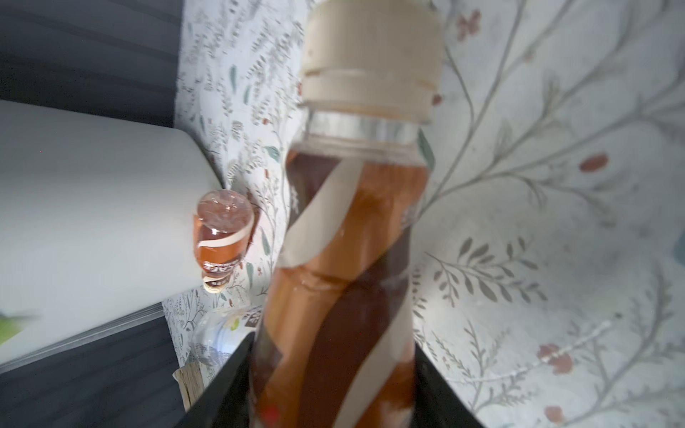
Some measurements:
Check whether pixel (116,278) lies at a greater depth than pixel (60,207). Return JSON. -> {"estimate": true}
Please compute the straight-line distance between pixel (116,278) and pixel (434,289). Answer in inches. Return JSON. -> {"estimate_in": 12.6}
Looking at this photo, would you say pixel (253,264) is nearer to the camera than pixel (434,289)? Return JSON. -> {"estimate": false}
